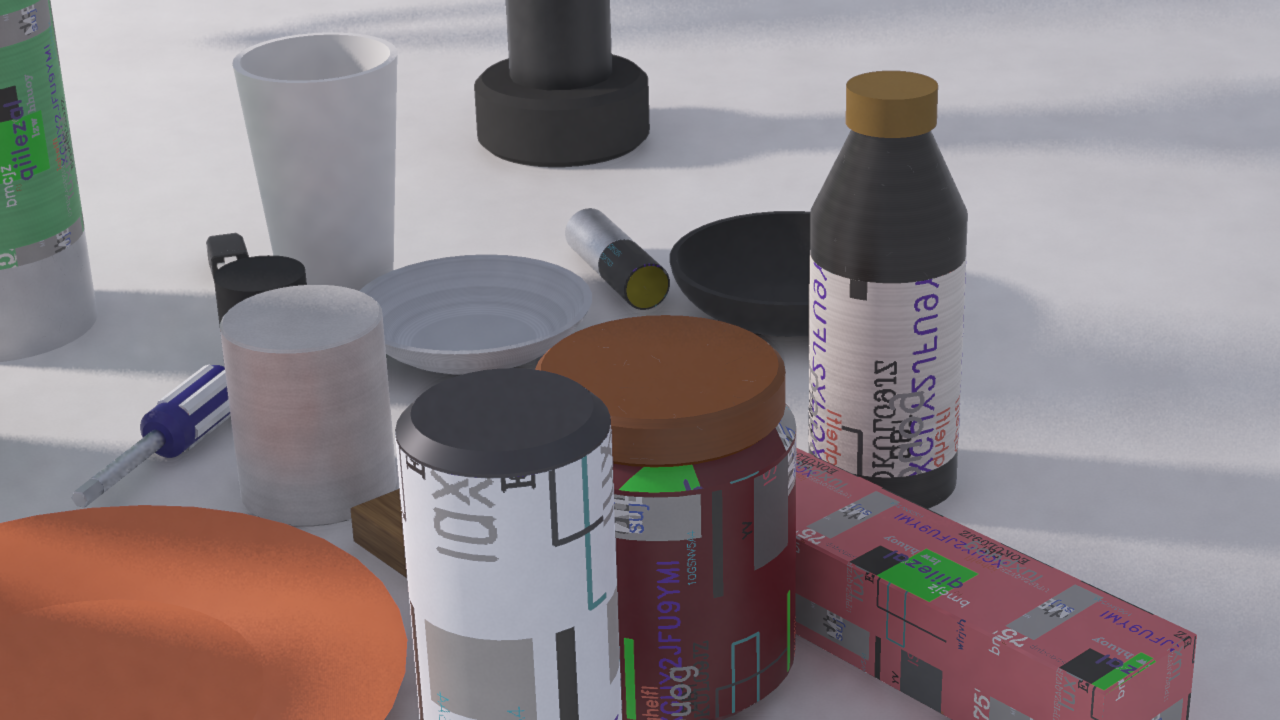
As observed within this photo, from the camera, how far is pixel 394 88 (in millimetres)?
873

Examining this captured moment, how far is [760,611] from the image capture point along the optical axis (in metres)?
0.62

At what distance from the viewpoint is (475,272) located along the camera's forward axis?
90.1 cm

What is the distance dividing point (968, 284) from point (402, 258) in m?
0.25

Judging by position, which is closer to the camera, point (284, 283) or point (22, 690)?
point (22, 690)

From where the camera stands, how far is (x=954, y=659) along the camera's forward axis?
620mm

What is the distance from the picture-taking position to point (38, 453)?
79.8cm

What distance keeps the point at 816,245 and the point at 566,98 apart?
352 mm

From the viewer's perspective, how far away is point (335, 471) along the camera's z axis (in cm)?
73.5

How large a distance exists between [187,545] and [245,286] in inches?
5.56

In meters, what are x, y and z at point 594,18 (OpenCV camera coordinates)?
(-0.022, -0.167, 1.046)

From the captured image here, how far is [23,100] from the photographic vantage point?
836 mm

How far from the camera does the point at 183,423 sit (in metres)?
0.78

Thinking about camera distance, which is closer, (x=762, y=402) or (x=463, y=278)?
(x=762, y=402)

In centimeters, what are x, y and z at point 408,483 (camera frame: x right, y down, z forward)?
(-5.6, 3.0, 51.8)

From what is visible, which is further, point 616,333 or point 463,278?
point 463,278

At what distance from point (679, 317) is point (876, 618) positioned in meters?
0.11
